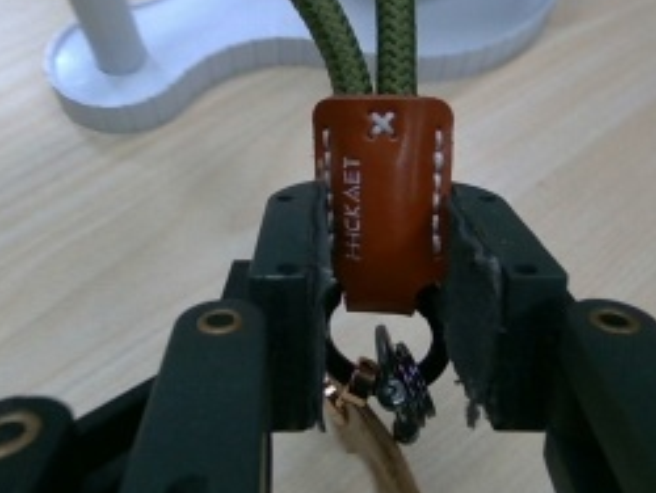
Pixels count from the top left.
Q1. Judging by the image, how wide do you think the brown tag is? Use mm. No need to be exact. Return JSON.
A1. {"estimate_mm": 20}

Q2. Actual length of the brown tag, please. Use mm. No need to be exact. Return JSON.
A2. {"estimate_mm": 39}

